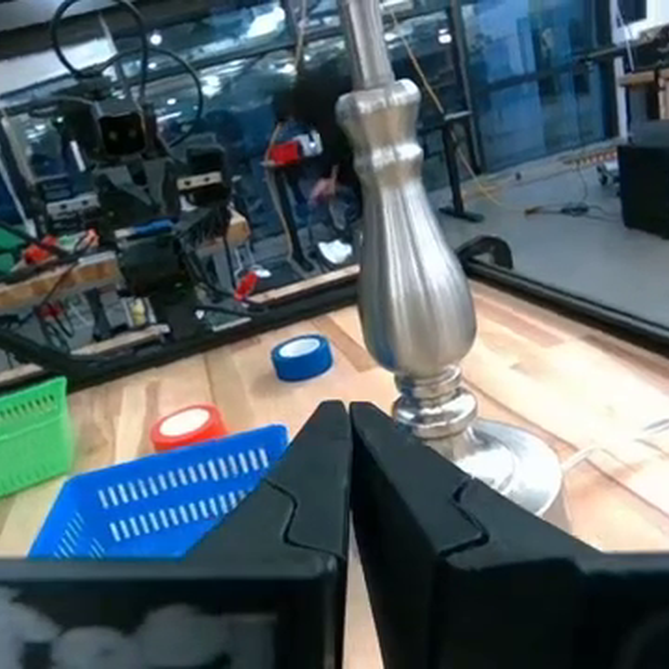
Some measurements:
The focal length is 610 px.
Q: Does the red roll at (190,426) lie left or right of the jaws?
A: left
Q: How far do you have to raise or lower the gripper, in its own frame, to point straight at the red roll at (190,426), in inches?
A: 8.0 down
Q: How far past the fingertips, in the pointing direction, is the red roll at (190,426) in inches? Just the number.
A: 14.4
